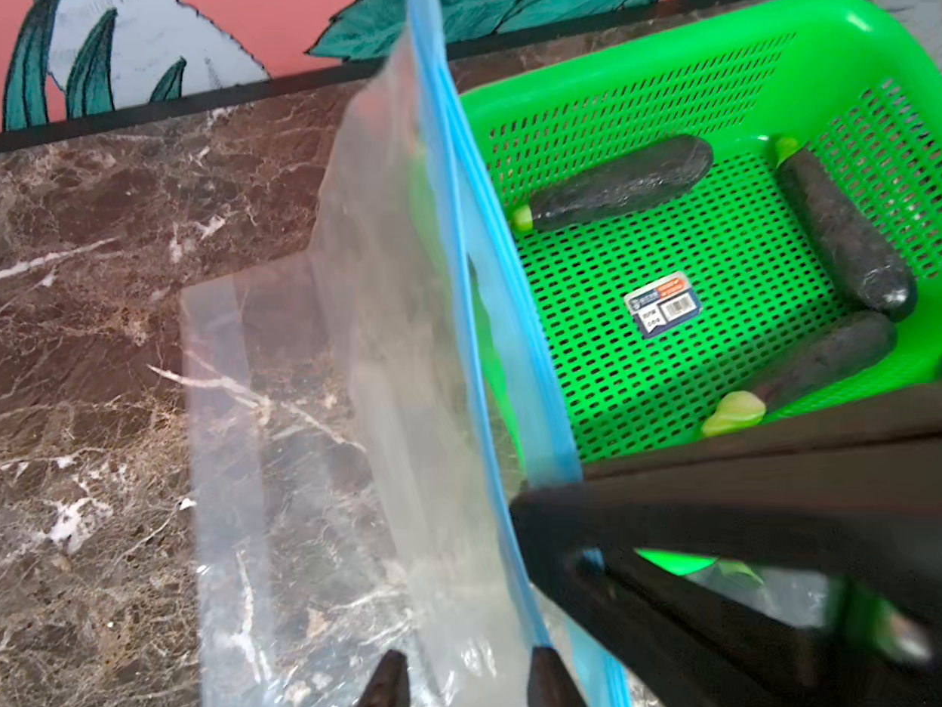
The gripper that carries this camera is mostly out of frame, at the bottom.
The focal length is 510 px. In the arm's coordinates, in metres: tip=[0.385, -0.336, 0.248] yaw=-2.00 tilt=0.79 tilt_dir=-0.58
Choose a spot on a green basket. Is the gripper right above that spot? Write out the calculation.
Green basket: pixel (656, 69)
Spot straight below the gripper: (410, 595)
Offset right in the image: about 0.143 m
Offset up in the image: about 0.298 m
Image right, in the arm's axes = (cos(yaw), sin(yaw)) = (cos(-2.00), sin(-2.00)) = (-0.416, -0.909)
Image up, in the arm's axes = (-sin(yaw), cos(yaw)) = (0.909, -0.416)
Move = offset right * image right + offset up * image up = 0.143 * (-0.416, -0.909) + 0.298 * (0.909, -0.416) = (0.211, -0.254) m
Goal = tip + move = (0.385, -0.336) + (0.211, -0.254) = (0.596, -0.590) m
Length of the move = sqrt(0.211^2 + (-0.254)^2) = 0.330 m
Lined up (within 0.02 m)? 0.330 >= 0.02, so no
